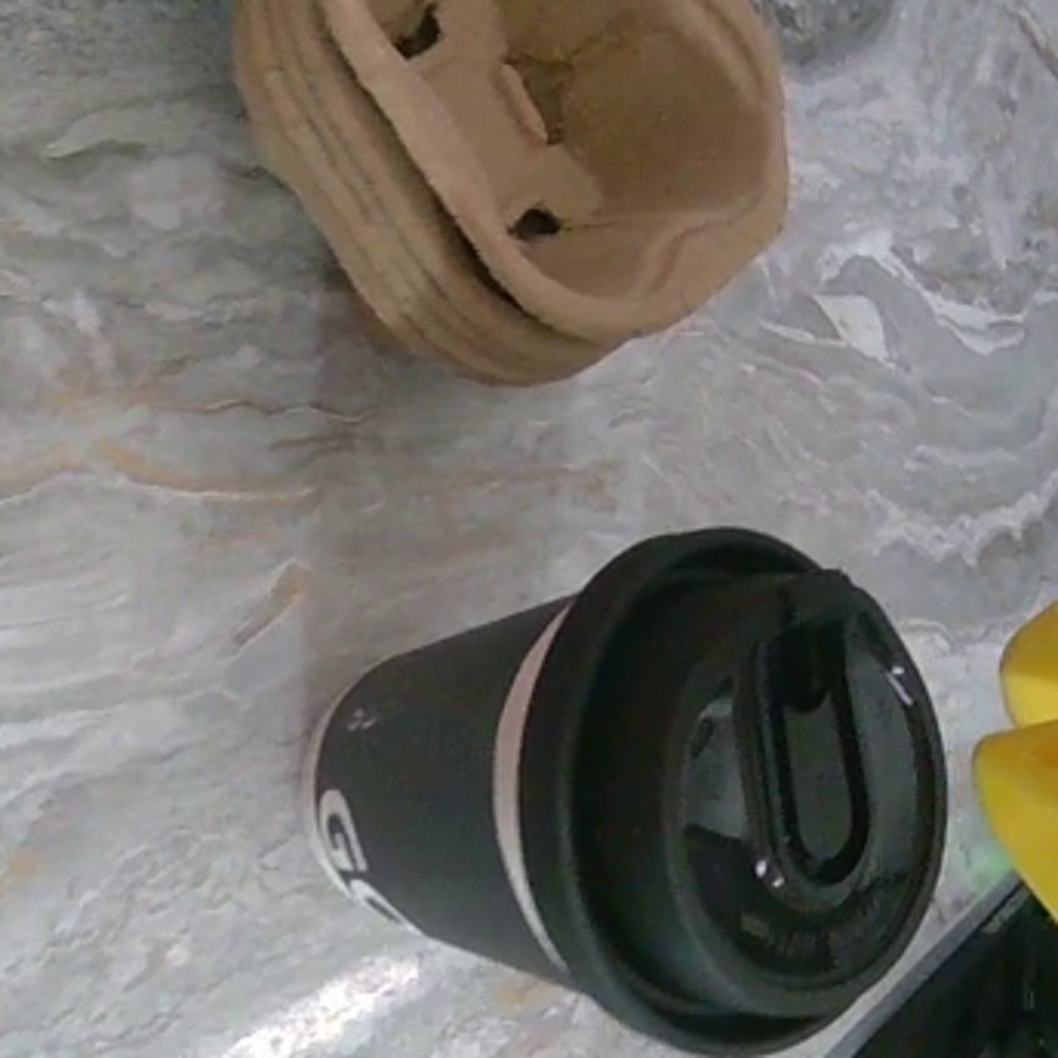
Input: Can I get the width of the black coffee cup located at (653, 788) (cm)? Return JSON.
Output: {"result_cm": 10.9}
